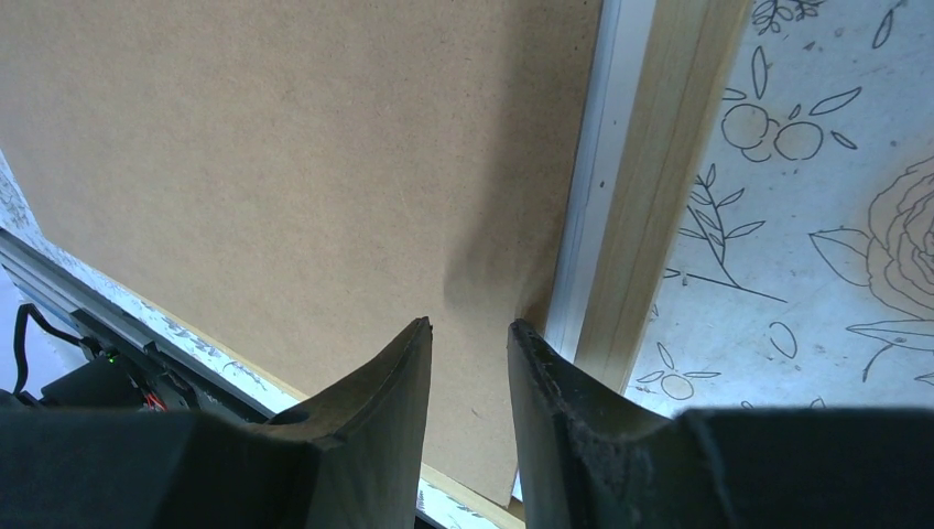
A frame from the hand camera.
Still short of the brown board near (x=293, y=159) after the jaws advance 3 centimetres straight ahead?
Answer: yes
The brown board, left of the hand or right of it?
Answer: left
